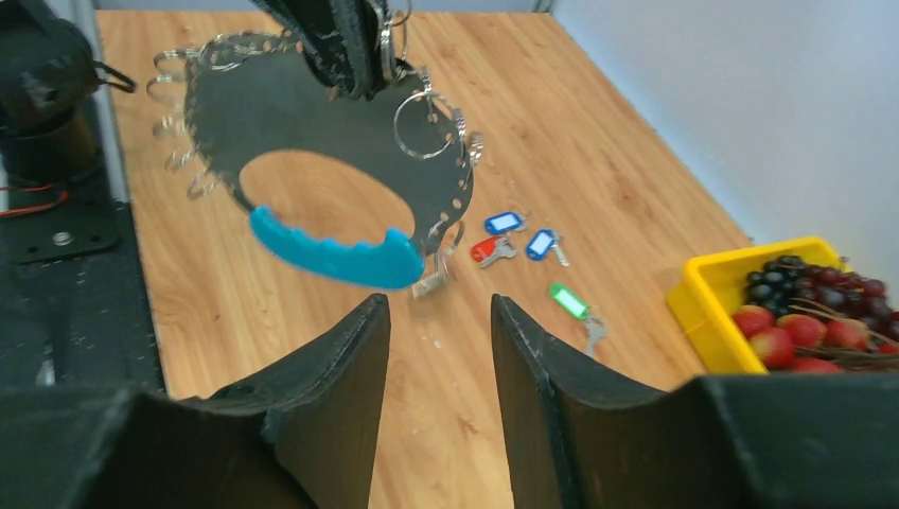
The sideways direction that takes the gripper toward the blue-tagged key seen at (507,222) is right.
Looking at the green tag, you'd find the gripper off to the left in this shot.
